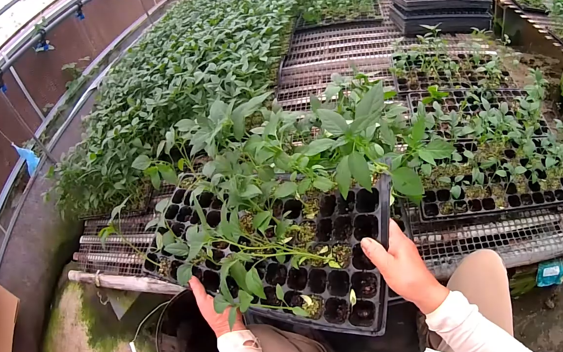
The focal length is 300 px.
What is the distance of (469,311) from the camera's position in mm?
305

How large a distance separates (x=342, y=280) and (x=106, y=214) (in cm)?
123.6

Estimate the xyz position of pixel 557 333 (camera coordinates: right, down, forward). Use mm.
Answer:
(908, 568, 601)

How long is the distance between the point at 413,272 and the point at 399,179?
0.403 ft

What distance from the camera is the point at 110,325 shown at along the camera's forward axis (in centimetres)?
128.1

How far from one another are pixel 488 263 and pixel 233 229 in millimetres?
474

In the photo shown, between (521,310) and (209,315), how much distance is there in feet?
3.237

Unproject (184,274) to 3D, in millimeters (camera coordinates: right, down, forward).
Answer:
(-159, 150, 442)

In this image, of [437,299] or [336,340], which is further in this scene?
[336,340]

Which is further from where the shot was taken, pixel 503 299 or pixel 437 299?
pixel 503 299

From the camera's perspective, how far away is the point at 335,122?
0.346m

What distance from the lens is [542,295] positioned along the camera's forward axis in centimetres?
70.6

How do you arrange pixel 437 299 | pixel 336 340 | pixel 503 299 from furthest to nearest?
pixel 336 340 → pixel 503 299 → pixel 437 299

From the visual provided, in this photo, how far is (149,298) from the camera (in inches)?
43.54

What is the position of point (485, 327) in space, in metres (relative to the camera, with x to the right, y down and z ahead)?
(0.254, 0.202, 0.290)

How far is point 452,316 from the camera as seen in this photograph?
30.5cm

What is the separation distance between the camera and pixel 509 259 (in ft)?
1.983

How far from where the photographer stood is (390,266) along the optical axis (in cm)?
36.5

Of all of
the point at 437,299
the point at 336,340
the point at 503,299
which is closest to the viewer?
the point at 437,299

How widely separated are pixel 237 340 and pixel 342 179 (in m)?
0.350

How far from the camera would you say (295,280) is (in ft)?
1.665

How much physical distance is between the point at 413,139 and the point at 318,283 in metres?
0.354
